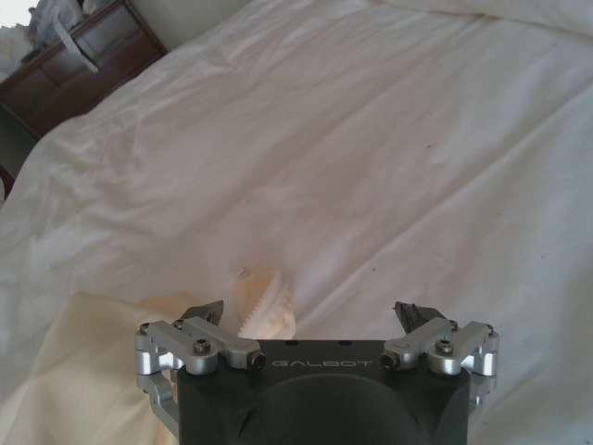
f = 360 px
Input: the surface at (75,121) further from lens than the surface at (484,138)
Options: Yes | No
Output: Yes
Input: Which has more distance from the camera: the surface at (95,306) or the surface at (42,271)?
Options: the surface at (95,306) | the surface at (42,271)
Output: the surface at (42,271)
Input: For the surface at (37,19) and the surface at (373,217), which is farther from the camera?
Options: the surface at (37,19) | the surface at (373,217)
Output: the surface at (37,19)
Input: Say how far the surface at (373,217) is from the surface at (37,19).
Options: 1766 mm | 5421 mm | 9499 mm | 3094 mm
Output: 3094 mm
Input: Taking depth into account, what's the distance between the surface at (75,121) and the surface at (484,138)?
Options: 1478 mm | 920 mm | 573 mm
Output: 1478 mm
